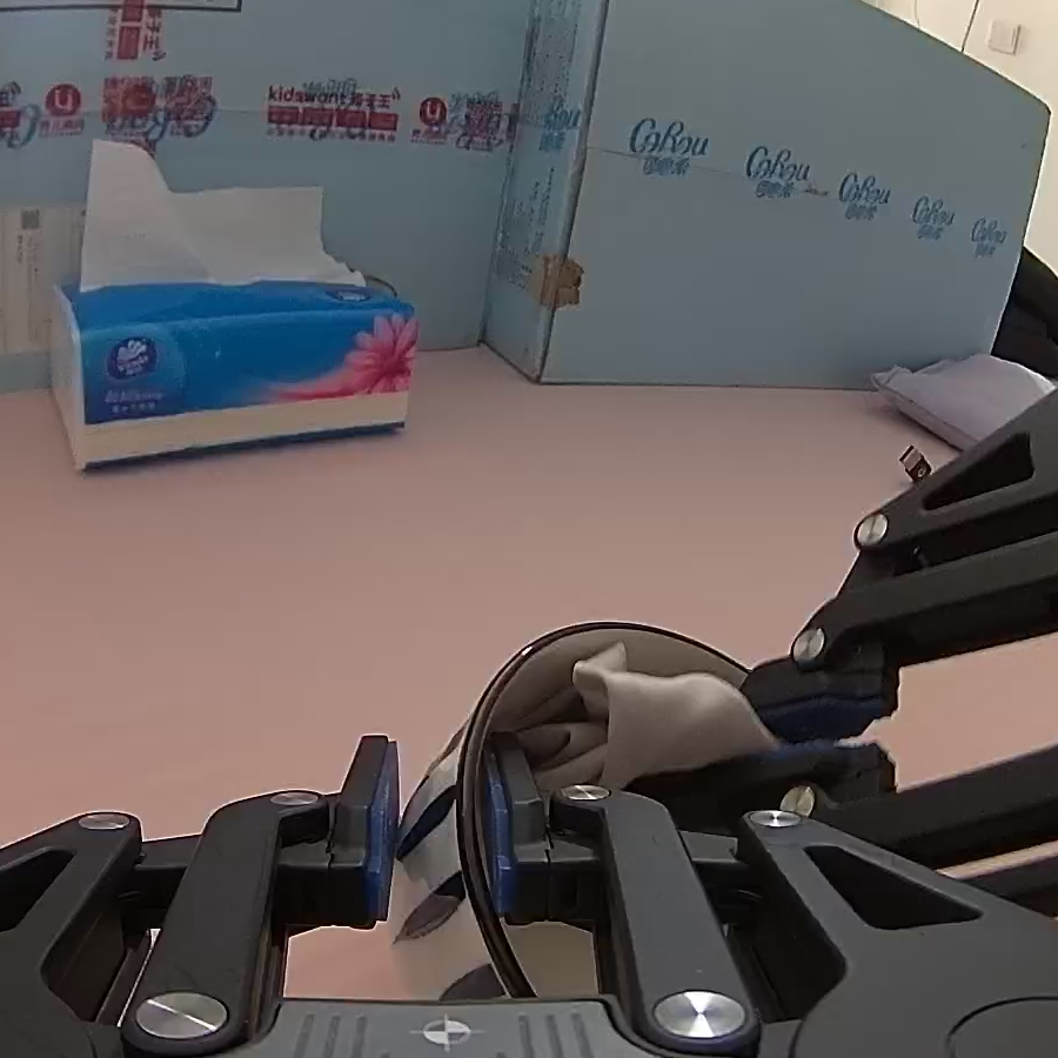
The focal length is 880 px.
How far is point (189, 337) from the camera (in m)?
0.339
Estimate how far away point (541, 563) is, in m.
0.341
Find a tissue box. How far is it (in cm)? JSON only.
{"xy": [151, 367], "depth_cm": 33.5}
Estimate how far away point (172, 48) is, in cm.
36.1
